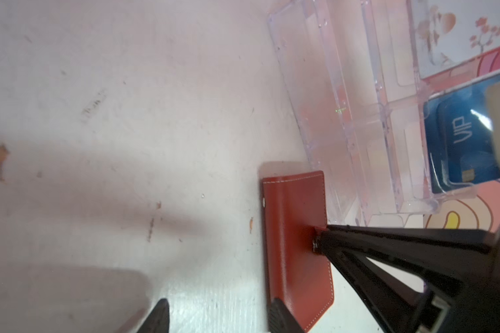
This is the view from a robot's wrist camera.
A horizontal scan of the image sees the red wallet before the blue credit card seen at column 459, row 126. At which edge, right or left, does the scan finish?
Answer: Right
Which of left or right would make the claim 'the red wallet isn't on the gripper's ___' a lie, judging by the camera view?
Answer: Right
